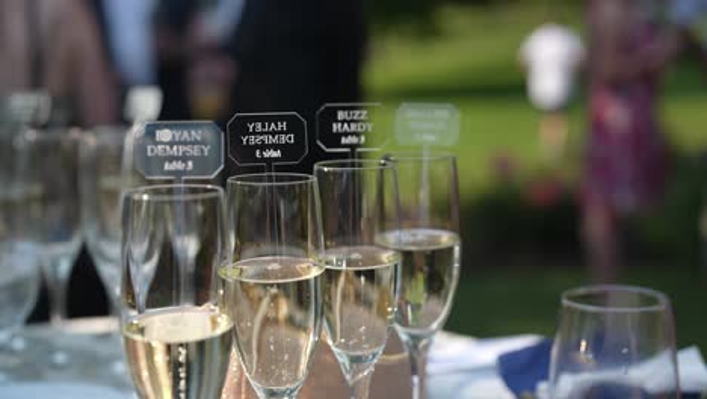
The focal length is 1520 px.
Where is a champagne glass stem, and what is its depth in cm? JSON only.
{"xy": [58, 286], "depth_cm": 141.2}
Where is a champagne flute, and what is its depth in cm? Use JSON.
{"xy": [52, 210], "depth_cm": 137.0}
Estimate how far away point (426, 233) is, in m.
1.17
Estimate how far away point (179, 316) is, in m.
1.02
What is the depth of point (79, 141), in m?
1.42
